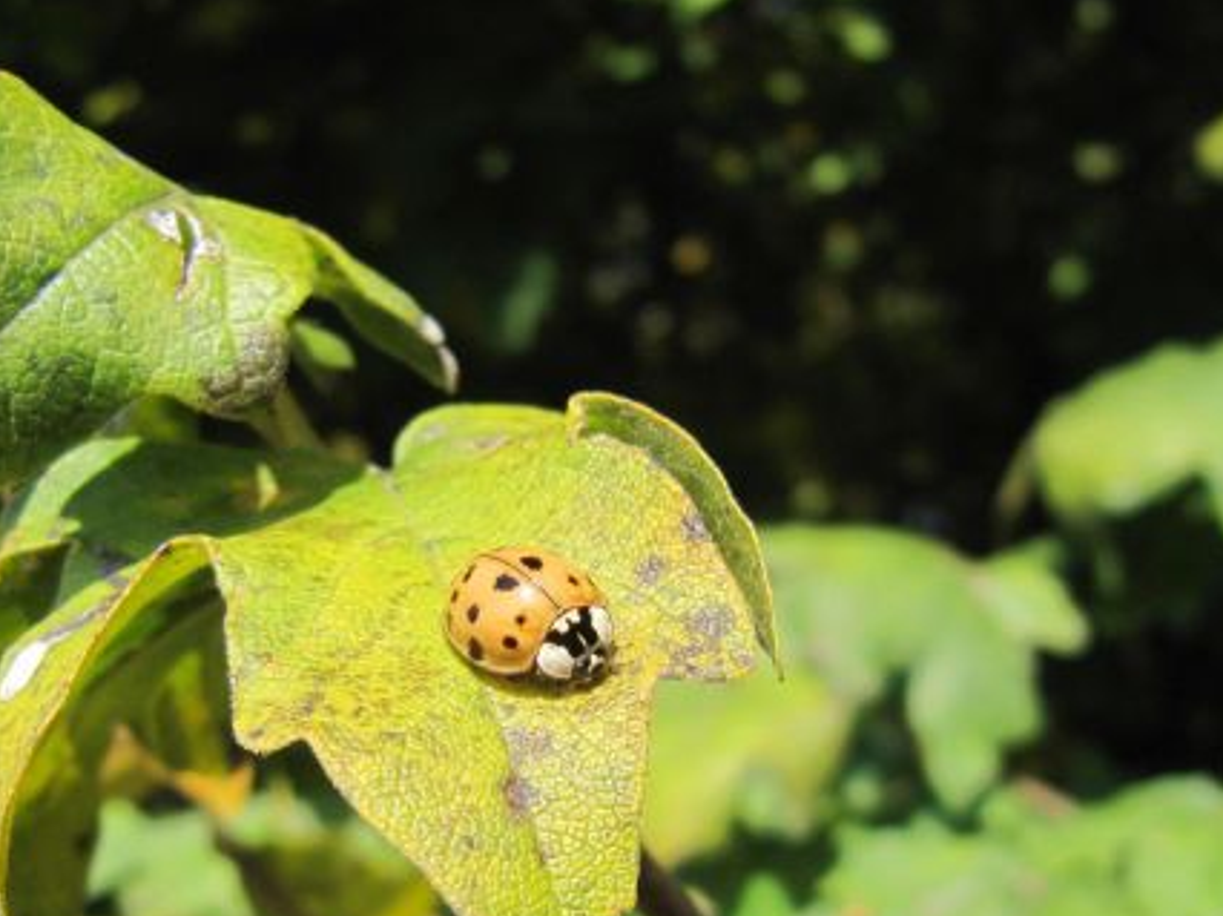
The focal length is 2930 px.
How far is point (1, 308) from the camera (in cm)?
10.7
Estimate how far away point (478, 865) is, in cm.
10.0
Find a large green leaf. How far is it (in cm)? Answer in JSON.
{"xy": [403, 679], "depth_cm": 10.5}
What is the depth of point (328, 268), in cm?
11.7
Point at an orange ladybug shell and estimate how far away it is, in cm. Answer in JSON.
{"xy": [512, 604], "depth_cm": 10.7}
